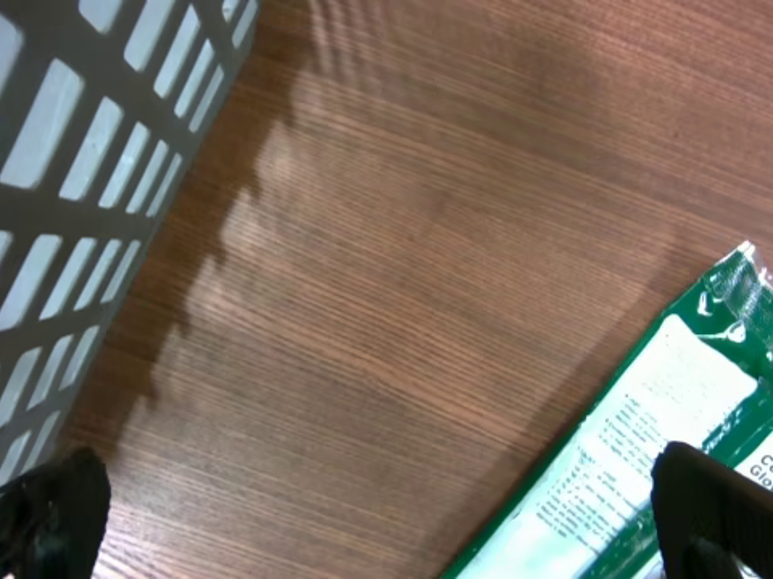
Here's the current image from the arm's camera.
Pointing the TCP at the grey slatted basket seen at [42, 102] means moving it in the image up.
From the fingertips, the distance to the wipes packet comes to twenty-three centimetres.
In this image, the grey slatted basket sits on the gripper's left.
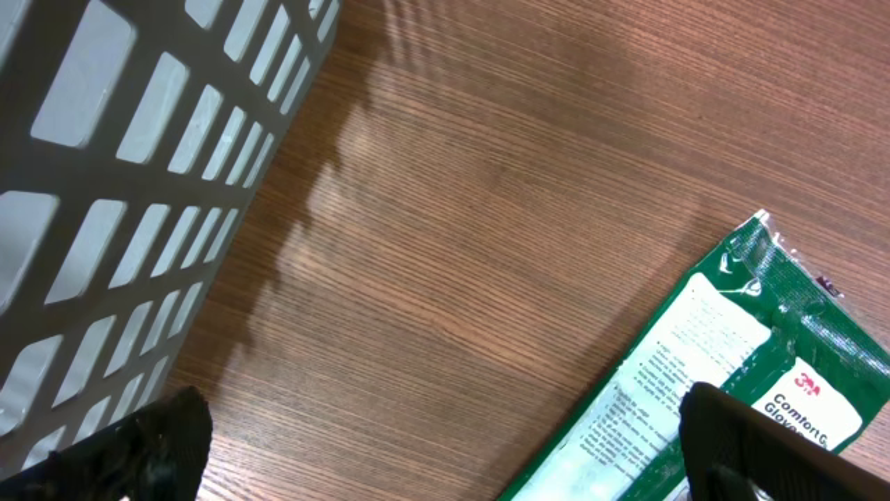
Pointing the TCP at the grey slatted basket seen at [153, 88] means moving it in the image up.
From the fingertips, the distance to the wipes packet comes to twenty-three centimetres.
In this image, the grey slatted basket sits on the gripper's left.
